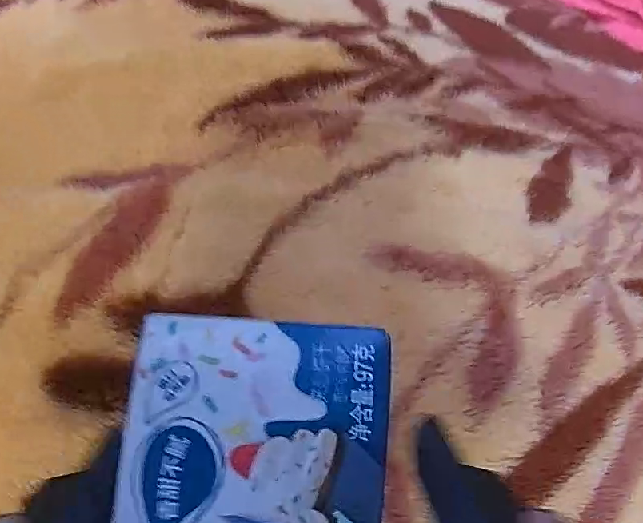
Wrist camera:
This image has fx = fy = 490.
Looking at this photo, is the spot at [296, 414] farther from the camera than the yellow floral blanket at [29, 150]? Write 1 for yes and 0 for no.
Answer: 0
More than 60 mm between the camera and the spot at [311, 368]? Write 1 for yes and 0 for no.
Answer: 1
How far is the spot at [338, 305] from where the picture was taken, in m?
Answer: 0.161 m
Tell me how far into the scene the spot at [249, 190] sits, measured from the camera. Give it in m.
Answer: 0.182 m
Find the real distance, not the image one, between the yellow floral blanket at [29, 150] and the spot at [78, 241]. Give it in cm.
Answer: 6.4 cm
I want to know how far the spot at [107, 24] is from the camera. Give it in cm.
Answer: 23.5 cm
